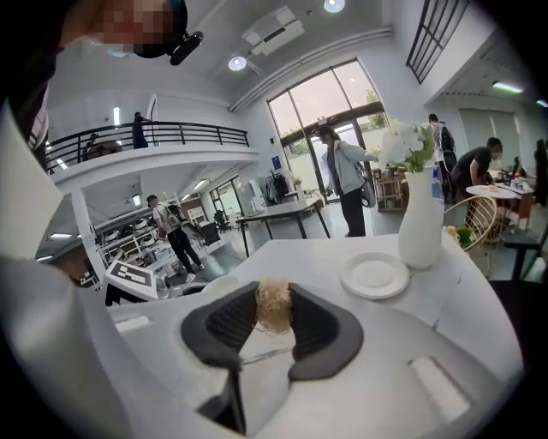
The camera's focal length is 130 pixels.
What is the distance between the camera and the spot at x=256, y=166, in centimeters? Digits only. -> 472.6
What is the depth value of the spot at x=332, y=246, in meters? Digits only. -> 0.414
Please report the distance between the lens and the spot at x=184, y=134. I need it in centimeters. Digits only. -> 277.9
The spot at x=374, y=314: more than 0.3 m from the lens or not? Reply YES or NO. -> NO
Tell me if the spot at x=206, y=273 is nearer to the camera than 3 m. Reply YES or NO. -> YES
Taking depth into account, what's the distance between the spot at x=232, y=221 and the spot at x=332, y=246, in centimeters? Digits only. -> 548.5
